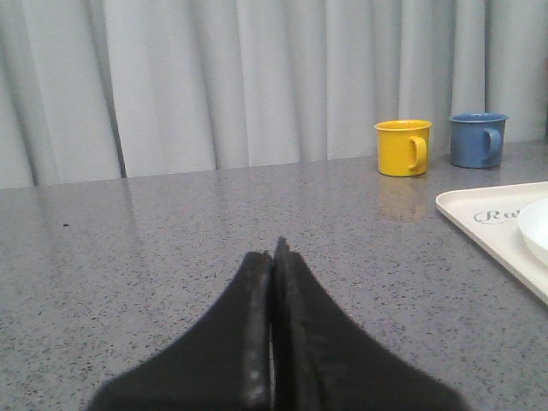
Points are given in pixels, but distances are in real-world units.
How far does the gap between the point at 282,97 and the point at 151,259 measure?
0.376m

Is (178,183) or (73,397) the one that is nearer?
(73,397)

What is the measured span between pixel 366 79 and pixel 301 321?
647 mm

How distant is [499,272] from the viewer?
0.320 m

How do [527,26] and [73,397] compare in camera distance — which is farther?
[527,26]

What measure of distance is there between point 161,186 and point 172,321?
379 millimetres

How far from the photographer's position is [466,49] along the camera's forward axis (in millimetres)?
669

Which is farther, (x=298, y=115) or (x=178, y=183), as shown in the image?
(x=298, y=115)

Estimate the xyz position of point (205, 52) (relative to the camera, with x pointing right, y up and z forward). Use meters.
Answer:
(-0.110, 0.214, 0.672)

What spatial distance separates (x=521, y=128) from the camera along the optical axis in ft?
2.339

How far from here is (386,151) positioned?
579 mm

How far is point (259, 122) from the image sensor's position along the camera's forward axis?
690 millimetres

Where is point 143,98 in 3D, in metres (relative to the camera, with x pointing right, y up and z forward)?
(-0.209, 0.140, 0.671)

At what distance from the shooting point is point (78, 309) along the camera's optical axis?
0.324m

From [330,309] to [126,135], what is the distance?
666 mm

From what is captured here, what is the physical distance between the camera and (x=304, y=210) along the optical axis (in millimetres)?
487

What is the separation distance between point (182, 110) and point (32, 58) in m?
0.232

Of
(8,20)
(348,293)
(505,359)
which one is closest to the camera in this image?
(505,359)

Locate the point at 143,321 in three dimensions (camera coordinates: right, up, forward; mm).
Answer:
(-93, -96, 300)

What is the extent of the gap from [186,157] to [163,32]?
195 mm

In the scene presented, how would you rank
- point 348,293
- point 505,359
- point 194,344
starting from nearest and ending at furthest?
point 194,344, point 505,359, point 348,293

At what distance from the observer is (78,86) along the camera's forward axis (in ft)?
2.171

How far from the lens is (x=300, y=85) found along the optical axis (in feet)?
2.258
